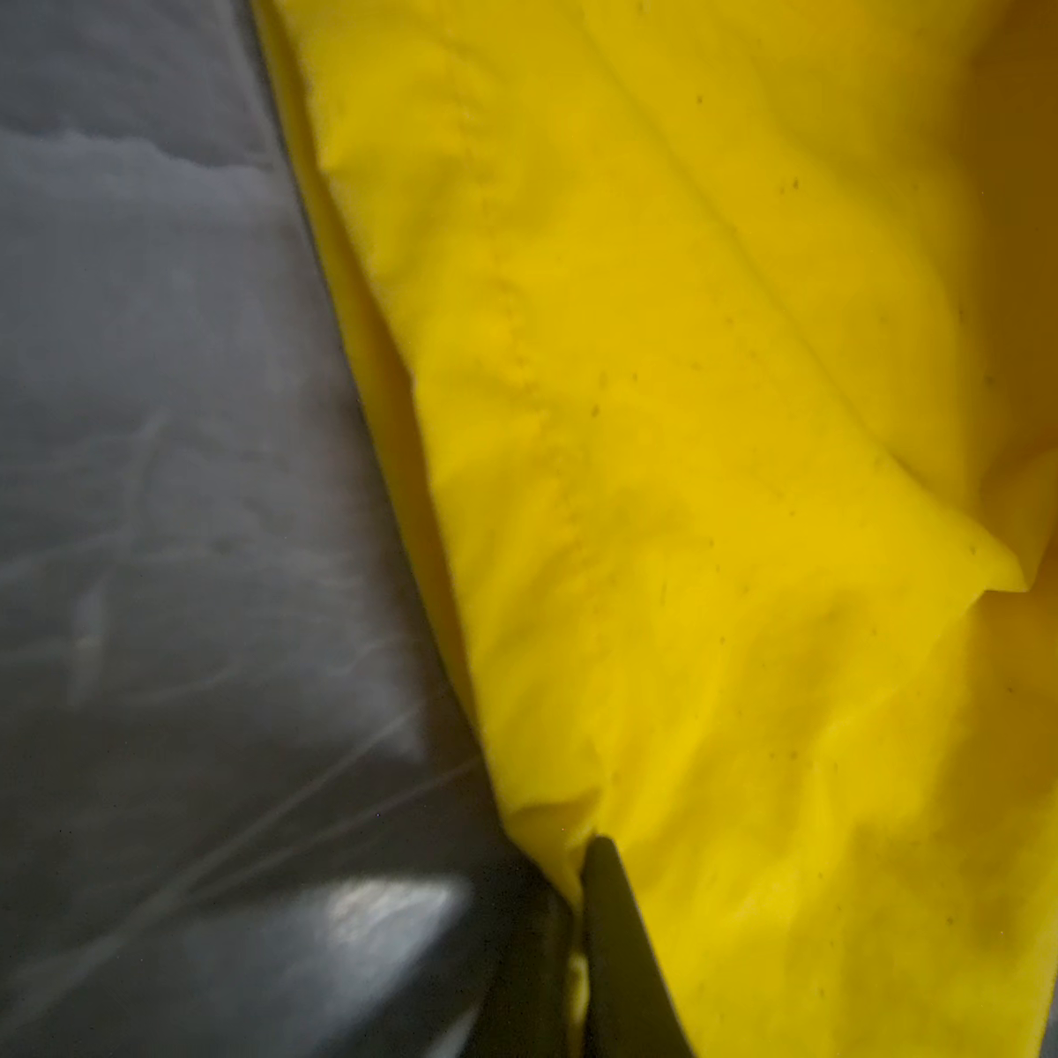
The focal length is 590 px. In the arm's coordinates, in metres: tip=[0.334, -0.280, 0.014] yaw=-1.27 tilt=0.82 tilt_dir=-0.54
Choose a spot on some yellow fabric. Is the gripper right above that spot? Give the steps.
Yellow fabric: pixel (901, 343)
Where the gripper would land: (558, 869)
Error right in the image ≈ 0.089 m
Error up in the image ≈ 0.096 m
Image right, in the arm's axes = (cos(yaw), sin(yaw)) = (cos(-1.27), sin(-1.27)) = (0.296, -0.955)
Image up, in the arm's axes = (-sin(yaw), cos(yaw)) = (0.955, 0.296)
Move = error right × image right + error up × image up = 0.089 × (0.296, -0.955) + 0.096 × (0.955, 0.296) = (0.118, -0.057) m
New position = tip + move = (0.334, -0.280) + (0.118, -0.057) = (0.452, -0.337) m
Distance to move = √(0.118² + (-0.057)²) = 0.131 m
Lined up (within 0.02 m)? 0.131 ≥ 0.02, so no
